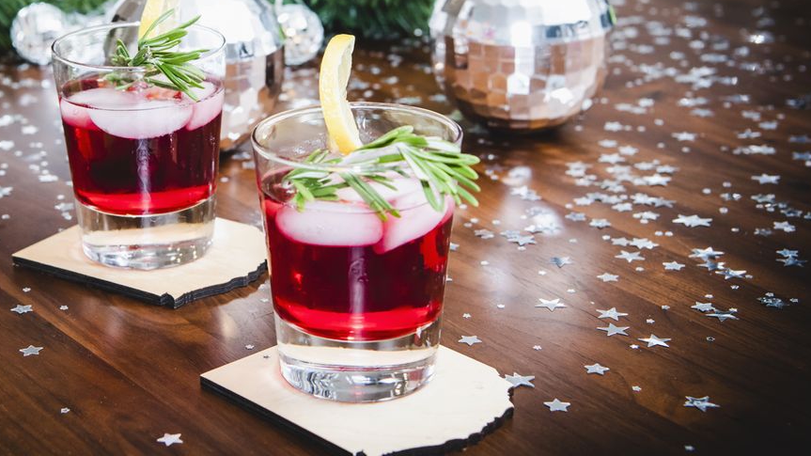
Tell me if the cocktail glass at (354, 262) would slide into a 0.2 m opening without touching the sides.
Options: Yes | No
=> Yes
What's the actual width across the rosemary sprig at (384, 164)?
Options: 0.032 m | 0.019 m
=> 0.032 m
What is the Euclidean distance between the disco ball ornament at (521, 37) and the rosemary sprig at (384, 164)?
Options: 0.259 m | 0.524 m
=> 0.259 m
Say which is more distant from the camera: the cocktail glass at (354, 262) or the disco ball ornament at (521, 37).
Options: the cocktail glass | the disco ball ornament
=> the disco ball ornament
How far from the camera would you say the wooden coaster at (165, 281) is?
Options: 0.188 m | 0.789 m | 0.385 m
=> 0.789 m
